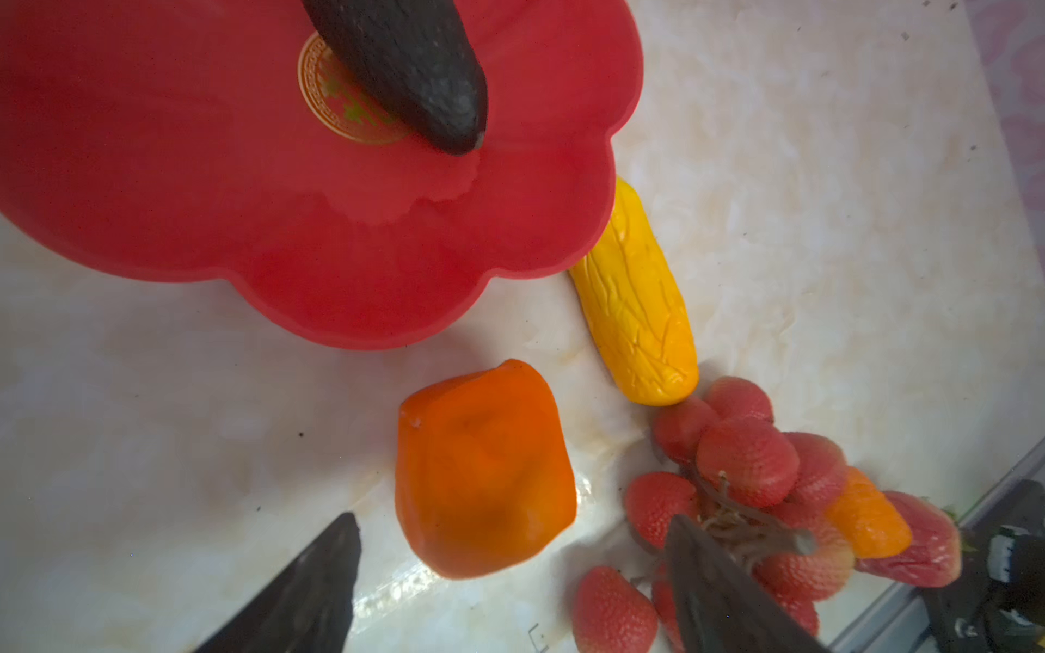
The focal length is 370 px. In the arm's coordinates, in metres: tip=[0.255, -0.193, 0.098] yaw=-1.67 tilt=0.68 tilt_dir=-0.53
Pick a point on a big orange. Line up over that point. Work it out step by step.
Big orange: at (480, 469)
Where the gripper would land: (483, 509)
Offset right in the picture ≈ 0.000 m
Offset up in the picture ≈ 0.011 m
Picture right, in the arm's axes = (cos(yaw), sin(yaw)) = (cos(-1.67), sin(-1.67)) = (-0.099, -0.995)
Picture up, in the arm's axes = (-sin(yaw), cos(yaw)) = (0.995, -0.099)
Move = offset right × picture right + offset up × picture up = 0.000 × (-0.099, -0.995) + 0.011 × (0.995, -0.099) = (0.011, -0.001) m
New position = tip + move = (0.255, -0.193) + (0.011, -0.001) = (0.266, -0.194) m
Distance to move = √(0.011² + (-0.001)²) = 0.011 m
Lined up to begin with (within 0.02 m)? 0.011 < 0.02, so yes
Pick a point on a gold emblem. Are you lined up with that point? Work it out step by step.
Gold emblem: at (344, 108)
Where the gripper would land: (483, 509)
Offset right in the picture ≈ -0.053 m
Offset up in the picture ≈ 0.163 m
Picture right, in the arm's axes = (cos(yaw), sin(yaw)) = (cos(-1.67), sin(-1.67)) = (-0.099, -0.995)
Picture up, in the arm's axes = (-sin(yaw), cos(yaw)) = (0.995, -0.099)
Move = offset right × picture right + offset up × picture up = -0.053 × (-0.099, -0.995) + 0.163 × (0.995, -0.099) = (0.167, 0.037) m
New position = tip + move = (0.255, -0.193) + (0.167, 0.037) = (0.422, -0.156) m
Distance to move = √(0.167² + 0.037²) = 0.171 m
Lined up (within 0.02 m)? 0.171 ≥ 0.02, so no
